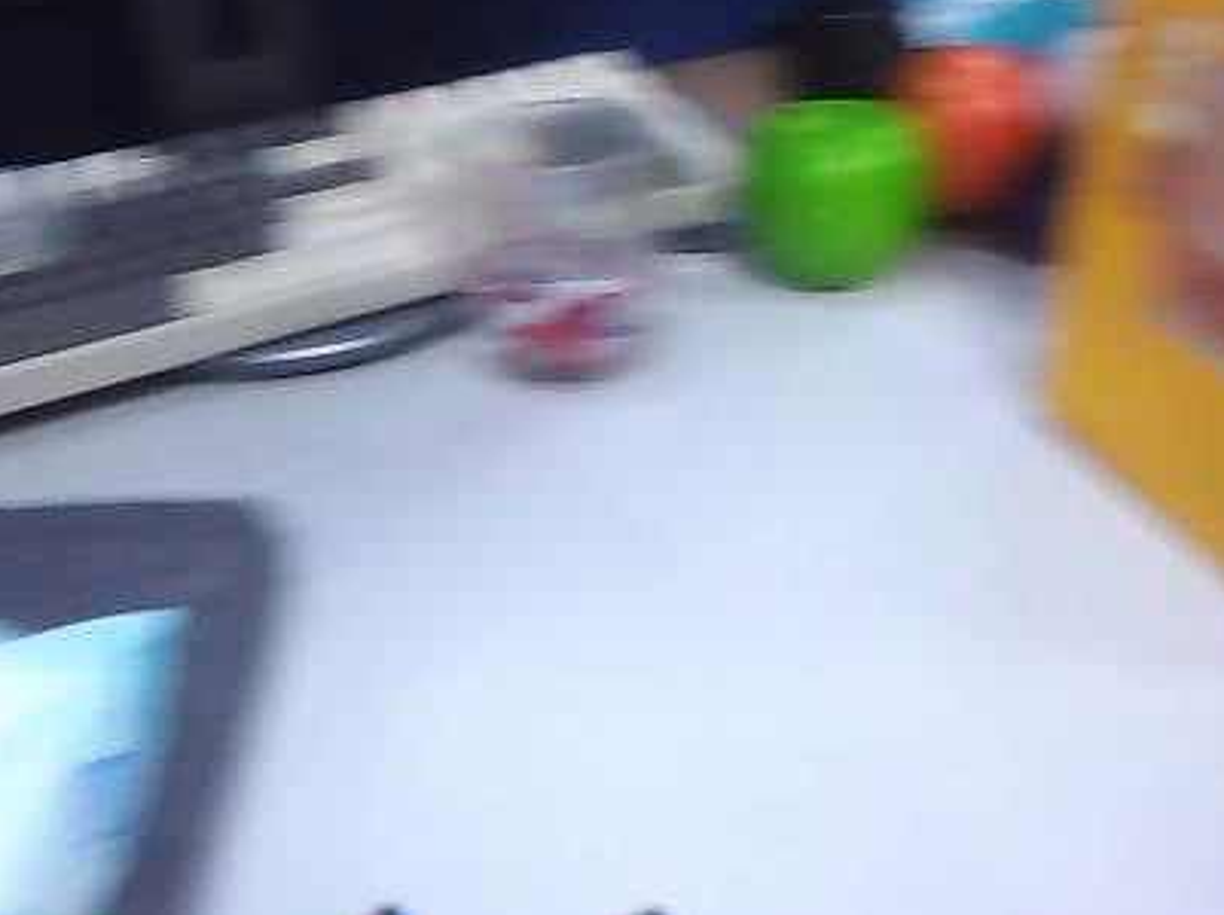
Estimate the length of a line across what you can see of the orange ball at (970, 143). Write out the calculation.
Real span ≈ 7.2 cm
Edge pixels: (970, 47), (970, 211)
Apparent span = 211 − 47 = 164 px
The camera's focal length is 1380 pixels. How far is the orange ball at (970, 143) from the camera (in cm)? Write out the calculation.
Depth = focal length × real span / apparent span = 1380 × 7.2 / 164 = 60.6 cm
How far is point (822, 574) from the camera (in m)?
0.41
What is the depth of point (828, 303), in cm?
57.3
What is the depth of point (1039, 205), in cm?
61.5
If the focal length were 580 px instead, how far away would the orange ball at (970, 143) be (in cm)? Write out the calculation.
Depth = focal length × real span / apparent span = 580 × 7.2 / 164 = 25.5 cm
